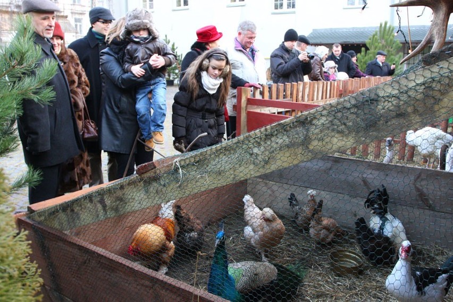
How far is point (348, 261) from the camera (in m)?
2.613
